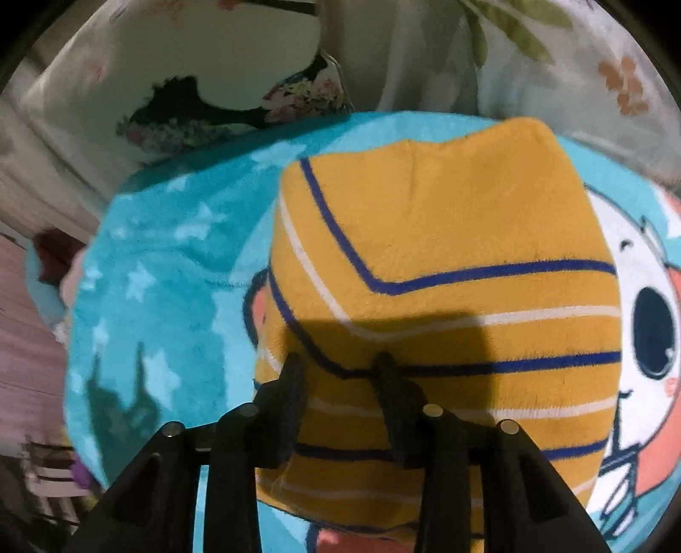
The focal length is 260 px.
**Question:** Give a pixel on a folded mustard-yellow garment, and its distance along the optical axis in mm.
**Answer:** (442, 280), 102 mm

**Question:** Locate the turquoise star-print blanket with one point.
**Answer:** (170, 264)

